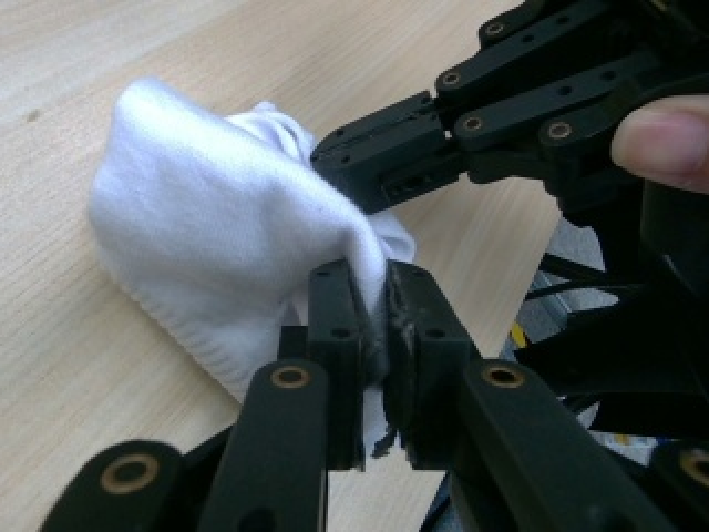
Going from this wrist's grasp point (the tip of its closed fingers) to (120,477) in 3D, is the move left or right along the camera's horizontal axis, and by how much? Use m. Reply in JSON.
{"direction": "left", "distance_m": 0.030}

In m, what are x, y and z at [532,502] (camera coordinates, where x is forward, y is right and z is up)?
(0.050, 0.018, -0.024)

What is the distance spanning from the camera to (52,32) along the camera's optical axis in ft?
0.461

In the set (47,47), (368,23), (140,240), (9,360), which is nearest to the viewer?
(140,240)

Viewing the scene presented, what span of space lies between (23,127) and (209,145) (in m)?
0.087

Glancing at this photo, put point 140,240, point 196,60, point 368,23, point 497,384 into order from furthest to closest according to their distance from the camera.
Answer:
point 368,23
point 196,60
point 140,240
point 497,384

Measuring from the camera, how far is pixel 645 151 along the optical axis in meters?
0.112

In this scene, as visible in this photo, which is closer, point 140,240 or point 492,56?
point 140,240

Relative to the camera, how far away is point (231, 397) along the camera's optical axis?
0.151m

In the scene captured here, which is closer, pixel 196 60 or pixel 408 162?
pixel 408 162

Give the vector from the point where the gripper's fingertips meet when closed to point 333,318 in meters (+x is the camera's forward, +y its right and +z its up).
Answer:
(-0.036, -0.007, -0.001)

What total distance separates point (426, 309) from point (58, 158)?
11.8 cm

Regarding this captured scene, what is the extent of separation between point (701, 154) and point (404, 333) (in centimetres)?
8.3

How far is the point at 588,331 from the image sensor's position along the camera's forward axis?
0.447 m

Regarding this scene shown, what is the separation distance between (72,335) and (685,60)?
0.167 metres

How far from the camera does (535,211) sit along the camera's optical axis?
292 mm

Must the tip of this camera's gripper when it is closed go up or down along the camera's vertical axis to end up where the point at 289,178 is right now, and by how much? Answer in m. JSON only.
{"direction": "up", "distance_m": 0.023}

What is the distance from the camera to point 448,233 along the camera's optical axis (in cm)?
23.7

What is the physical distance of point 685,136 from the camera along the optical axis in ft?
0.358

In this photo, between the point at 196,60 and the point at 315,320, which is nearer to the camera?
the point at 315,320

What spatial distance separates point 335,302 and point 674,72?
0.314ft

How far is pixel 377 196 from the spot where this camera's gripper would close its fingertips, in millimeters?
46

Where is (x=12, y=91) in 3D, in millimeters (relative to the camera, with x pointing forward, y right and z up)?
(130, -97, 49)

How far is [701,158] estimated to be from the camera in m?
0.111

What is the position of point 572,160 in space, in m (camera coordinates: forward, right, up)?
(0.125, 0.055, 0.027)

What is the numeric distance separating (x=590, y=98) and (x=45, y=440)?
162 millimetres

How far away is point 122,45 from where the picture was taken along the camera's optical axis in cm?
15.4
